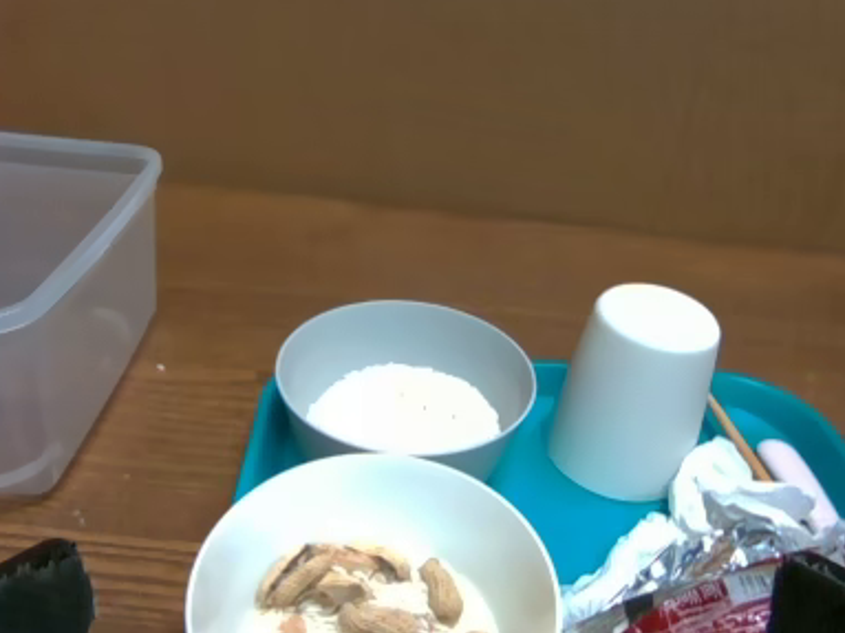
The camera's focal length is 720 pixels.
- Give me the fingertip distance to the matte cylindrical cup located at column 623, row 437. (Unit: centimeters)
- 24.6 cm
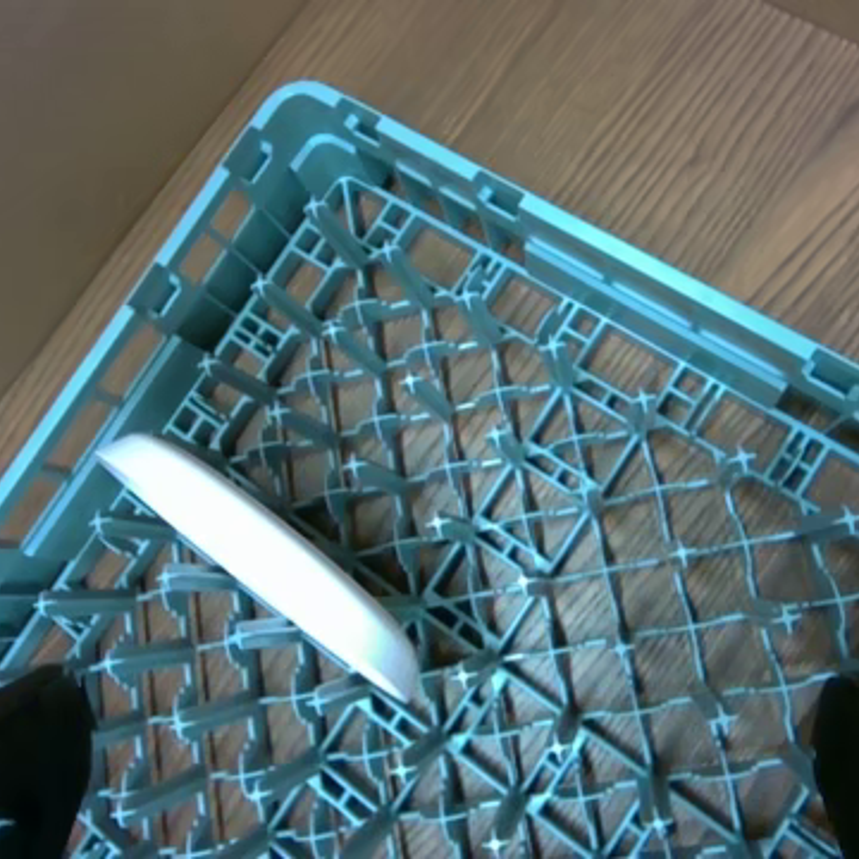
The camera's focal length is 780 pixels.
- Give me the fingertip distance to the teal plastic tray located at column 662, row 521. (Unit: centimeters)
- 36.5 cm
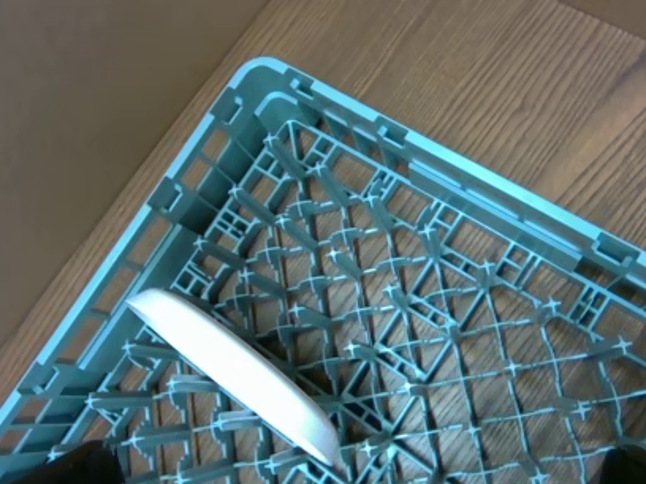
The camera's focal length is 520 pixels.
- Give me the fingertip distance to the teal tray located at column 502, row 347. (Unit: centimeters)
- 36.3 cm
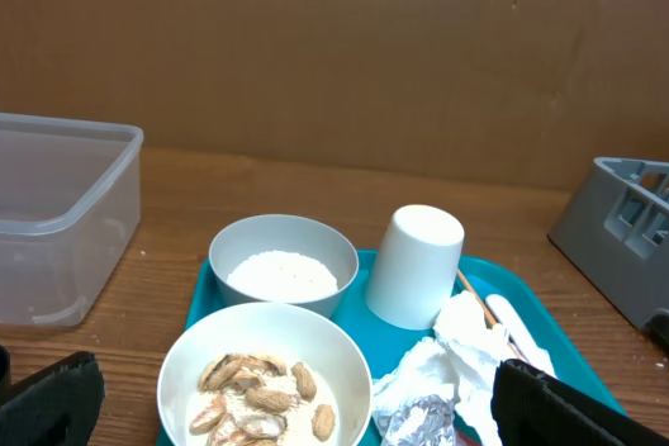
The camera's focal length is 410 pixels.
- Give me the fingertip distance to the crinkled foil wrapper located at column 417, row 430. (Unit: centimeters)
- 17.3 cm
